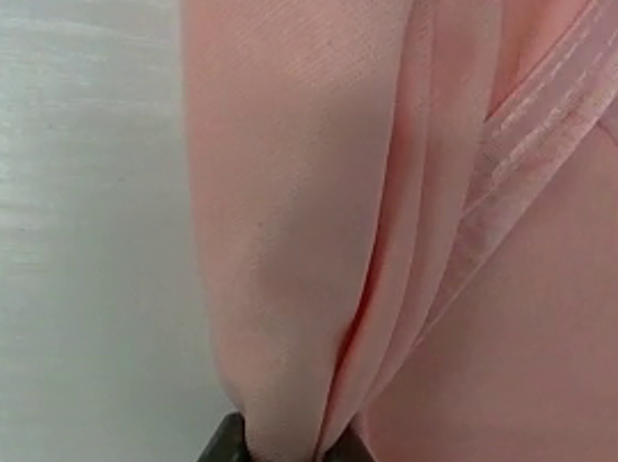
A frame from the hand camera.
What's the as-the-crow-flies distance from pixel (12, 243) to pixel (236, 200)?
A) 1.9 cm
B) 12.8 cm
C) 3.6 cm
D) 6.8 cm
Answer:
C)
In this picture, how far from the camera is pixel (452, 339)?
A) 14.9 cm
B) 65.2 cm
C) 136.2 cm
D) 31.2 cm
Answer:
A)
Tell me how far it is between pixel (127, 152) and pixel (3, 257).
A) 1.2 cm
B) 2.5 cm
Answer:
B)
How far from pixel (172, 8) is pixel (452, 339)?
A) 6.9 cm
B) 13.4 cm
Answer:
A)
